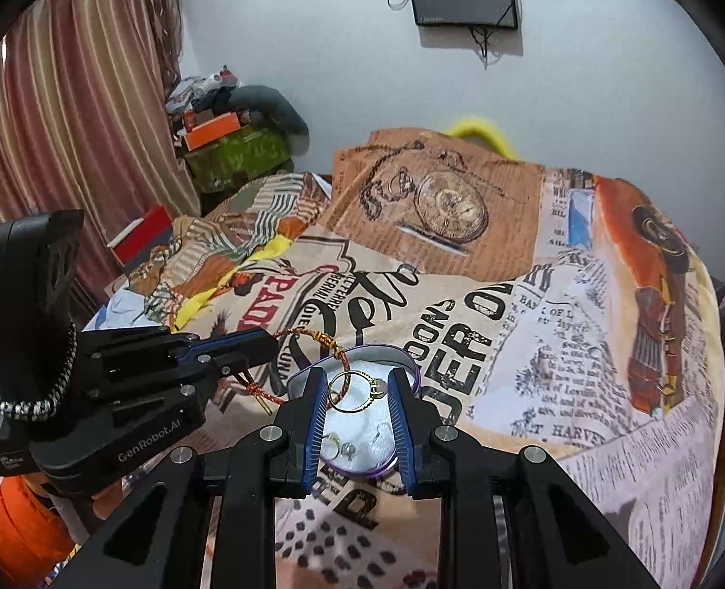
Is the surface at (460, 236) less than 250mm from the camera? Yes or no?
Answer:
No
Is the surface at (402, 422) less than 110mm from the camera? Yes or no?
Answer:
Yes
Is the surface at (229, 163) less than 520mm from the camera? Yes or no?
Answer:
No
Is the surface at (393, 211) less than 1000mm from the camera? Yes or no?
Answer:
Yes
